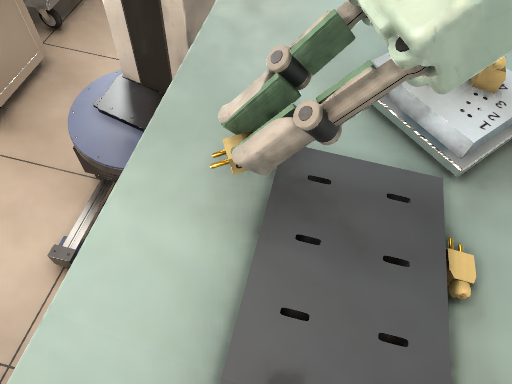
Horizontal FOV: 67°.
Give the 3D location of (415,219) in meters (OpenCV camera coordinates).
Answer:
(0.099, 0.017, 0.240)

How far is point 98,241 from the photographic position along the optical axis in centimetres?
23.8

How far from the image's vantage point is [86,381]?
0.642 ft

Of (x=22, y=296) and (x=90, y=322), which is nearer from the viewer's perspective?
(x=90, y=322)

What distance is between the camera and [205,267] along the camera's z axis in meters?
0.233

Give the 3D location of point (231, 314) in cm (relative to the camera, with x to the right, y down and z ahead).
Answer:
(-1.4, 6.9, 21.9)

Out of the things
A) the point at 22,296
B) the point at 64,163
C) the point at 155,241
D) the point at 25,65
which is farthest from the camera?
the point at 25,65

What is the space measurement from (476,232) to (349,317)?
0.119 metres

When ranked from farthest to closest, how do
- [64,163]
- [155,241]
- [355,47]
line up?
[64,163], [355,47], [155,241]

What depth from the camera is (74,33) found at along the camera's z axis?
68.65 inches

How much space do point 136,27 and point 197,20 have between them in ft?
0.582

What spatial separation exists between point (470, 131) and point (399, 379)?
17.5 centimetres

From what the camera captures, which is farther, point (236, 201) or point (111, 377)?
point (236, 201)

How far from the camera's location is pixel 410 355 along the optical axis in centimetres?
19.5

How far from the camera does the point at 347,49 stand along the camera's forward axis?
14.16 inches

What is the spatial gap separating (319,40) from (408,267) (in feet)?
0.446

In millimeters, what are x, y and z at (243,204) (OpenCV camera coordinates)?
(-8, 8, 259)

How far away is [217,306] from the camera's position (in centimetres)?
22.1

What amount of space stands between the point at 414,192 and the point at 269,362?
14.2 cm

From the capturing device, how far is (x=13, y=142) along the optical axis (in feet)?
4.542

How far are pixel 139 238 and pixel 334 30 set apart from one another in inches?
6.50

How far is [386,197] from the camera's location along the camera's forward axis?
0.813 feet
